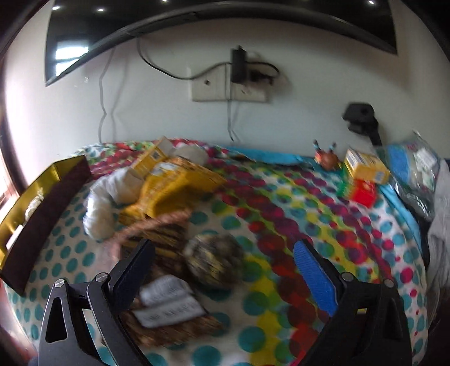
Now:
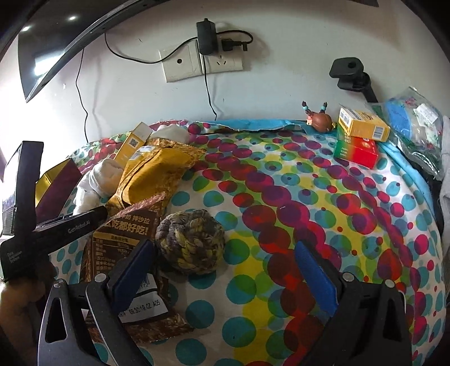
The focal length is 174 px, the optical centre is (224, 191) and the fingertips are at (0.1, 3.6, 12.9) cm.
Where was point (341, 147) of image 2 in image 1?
[344, 187]
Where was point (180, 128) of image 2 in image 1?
[200, 149]
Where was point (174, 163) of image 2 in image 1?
[198, 186]
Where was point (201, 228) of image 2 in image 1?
[230, 251]
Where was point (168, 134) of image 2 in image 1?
[189, 155]
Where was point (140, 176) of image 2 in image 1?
[166, 194]
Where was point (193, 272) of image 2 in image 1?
[215, 287]
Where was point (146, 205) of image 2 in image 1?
[173, 221]
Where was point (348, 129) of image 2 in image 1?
[353, 171]
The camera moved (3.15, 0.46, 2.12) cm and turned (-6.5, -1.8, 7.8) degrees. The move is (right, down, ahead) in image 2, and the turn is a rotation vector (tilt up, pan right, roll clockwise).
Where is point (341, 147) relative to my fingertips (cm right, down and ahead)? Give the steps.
Same point in image 1: (344, 187)
Lens distortion: too large to triangulate
Depth ~ 21.0 cm
Right of the camera ~ 17.2 cm
Down from the camera ~ -6.4 cm
From the fingertips = (right, down, depth) - fingertips = (17.2, -6.4, 21.0) - (0.1, 3.6, 12.9) = (17.1, -10.0, 8.1) cm
If I closed now, would that point be between the fingertips? no
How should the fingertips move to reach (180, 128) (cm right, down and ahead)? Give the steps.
Same point in image 1: (200, 149)
Lens distortion: too large to triangulate
Depth ~ 28.4 cm
Right of the camera ~ -7.7 cm
Down from the camera ~ -11.0 cm
From the fingertips = (right, down, depth) - fingertips = (-7.7, -11.0, 28.4) - (0.1, 3.6, 12.9) = (-7.8, -14.6, 15.5) cm
If I closed now, would that point be between the fingertips? no
